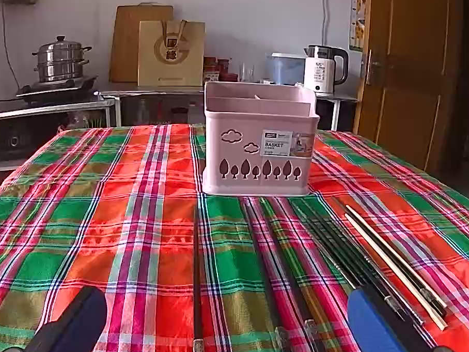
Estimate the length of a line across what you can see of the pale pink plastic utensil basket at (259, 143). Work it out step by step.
Real size: about 14.1 cm
Edges: (206, 138), (314, 140)
Size in pixels = sqrt((314 - 206)^2 + (140 - 138)^2) = 108 px
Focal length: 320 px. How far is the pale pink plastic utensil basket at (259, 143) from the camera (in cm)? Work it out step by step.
Depth = focal length * real size / size in pixels = 320 * 14.1 / 108 = 41.8 cm
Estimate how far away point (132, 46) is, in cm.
151.2
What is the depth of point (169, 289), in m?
0.254
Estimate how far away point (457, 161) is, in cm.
282.9
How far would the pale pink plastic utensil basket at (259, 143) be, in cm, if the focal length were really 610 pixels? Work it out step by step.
Depth = focal length * real size / size in pixels = 610 * 14.1 / 108 = 79.6 cm
